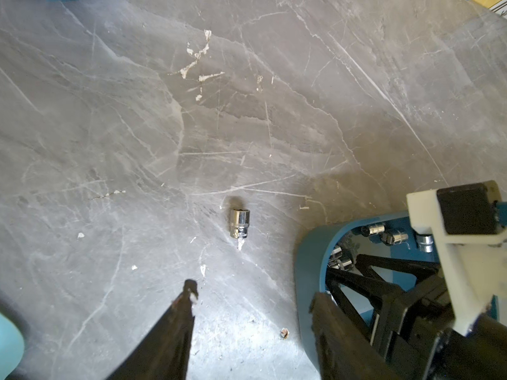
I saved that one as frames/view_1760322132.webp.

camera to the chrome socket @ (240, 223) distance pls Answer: 20.6 centimeters
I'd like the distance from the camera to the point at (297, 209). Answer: 24.6 centimeters
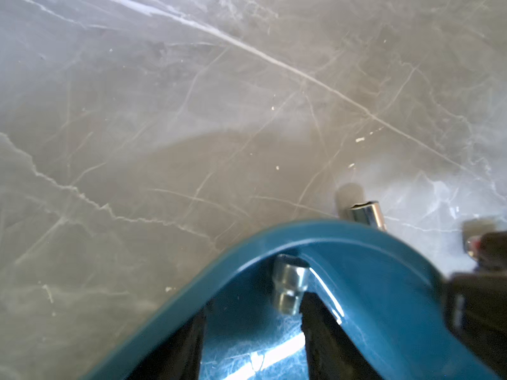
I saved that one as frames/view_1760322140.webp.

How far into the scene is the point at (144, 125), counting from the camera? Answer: 11.3 centimeters
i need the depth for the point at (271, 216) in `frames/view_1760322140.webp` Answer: 12.0 centimeters
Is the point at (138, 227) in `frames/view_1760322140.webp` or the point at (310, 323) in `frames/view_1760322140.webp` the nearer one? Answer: the point at (310, 323) in `frames/view_1760322140.webp`
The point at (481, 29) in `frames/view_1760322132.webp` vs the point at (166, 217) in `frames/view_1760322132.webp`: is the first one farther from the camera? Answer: yep
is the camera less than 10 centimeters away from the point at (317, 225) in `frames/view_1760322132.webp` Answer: nope
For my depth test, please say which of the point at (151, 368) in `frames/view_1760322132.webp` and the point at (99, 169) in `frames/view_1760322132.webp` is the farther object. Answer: the point at (99, 169) in `frames/view_1760322132.webp`
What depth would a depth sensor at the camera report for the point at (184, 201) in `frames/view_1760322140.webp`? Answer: 11.3 centimeters
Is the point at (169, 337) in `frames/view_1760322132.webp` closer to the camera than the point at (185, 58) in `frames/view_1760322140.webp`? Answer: yep
